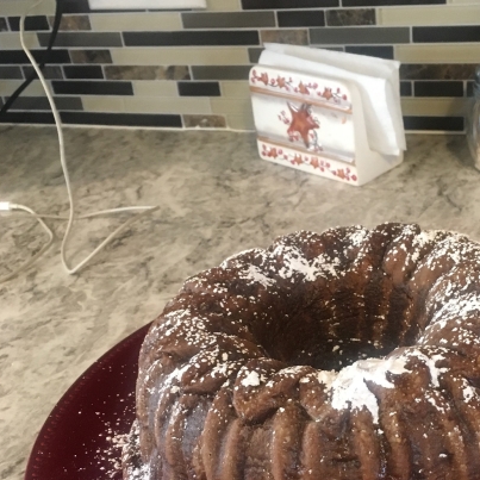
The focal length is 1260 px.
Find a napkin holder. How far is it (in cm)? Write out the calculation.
Pixel: (315, 126)
Opposite edges: (249, 80), (382, 173)
Size in the image = sqrt((382 - 249)**2 + (173 - 80)**2) = 162 px
Physical size ~ 13.1 cm
Depth = focal length * physical size / size in the image = 1260 * 13.1 / 162 = 101.9 cm
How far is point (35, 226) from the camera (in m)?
1.002
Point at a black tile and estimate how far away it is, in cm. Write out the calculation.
Pixel: (99, 119)
Opposite edges: (7, 117), (181, 120)
Size in the image = sqrt((181 - 7)**2 + (120 - 117)**2) = 174 px
Physical size ~ 16.1 cm
Depth = focal length * physical size / size in the image = 1260 * 16.1 / 174 = 116.6 cm
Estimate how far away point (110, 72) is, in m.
1.139
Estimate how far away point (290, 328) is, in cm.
78.3
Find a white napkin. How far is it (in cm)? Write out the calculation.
Pixel: (365, 80)
Opposite edges: (266, 43), (403, 122)
Size in the image = sqrt((403 - 266)**2 + (122 - 43)**2) = 158 px
Physical size ~ 12.6 cm
Depth = focal length * physical size / size in the image = 1260 * 12.6 / 158 = 100.5 cm
